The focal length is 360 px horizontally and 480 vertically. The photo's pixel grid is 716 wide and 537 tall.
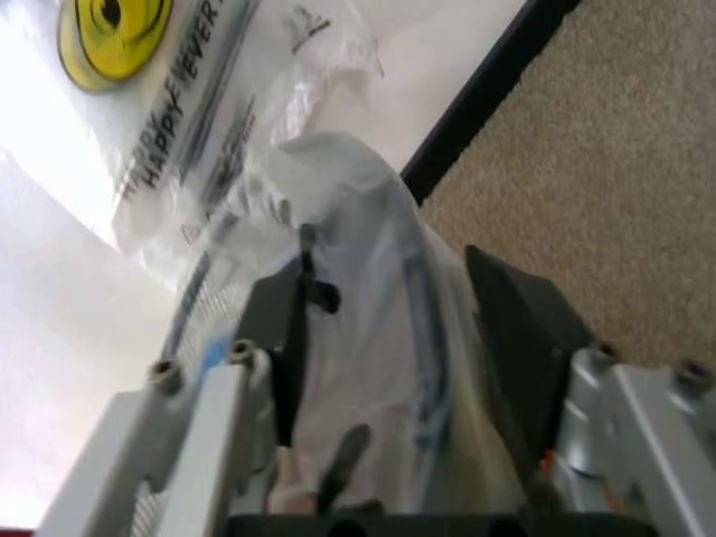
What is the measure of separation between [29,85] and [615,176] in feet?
1.623

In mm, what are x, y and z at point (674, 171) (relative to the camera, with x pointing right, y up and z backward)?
(262, 61, -292)

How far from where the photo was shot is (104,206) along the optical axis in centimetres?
33.5

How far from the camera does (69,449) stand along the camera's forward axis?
592 millimetres

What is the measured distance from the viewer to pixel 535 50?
16.16 inches

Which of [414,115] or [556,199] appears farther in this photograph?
[414,115]

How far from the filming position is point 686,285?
0.868ft

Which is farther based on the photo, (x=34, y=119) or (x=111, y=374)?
(x=111, y=374)

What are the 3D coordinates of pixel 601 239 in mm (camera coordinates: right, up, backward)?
(219, 20, -318)

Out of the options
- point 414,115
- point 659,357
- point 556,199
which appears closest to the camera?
point 659,357

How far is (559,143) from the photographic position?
14.62 inches

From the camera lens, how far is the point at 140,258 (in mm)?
367

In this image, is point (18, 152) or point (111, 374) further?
point (111, 374)

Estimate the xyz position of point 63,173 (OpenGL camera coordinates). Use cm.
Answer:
(-25.9, 6.5, -32.0)

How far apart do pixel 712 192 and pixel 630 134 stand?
0.248ft

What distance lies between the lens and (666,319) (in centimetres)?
26.8

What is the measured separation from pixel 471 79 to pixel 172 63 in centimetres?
31.2

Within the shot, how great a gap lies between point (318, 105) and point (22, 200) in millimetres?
314

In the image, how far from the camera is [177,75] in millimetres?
307

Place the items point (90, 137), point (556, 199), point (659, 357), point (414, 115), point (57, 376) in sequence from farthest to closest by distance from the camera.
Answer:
point (57, 376), point (414, 115), point (556, 199), point (90, 137), point (659, 357)

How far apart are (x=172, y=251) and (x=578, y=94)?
1.419 feet

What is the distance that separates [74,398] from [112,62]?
0.428 meters

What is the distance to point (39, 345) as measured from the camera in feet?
1.540
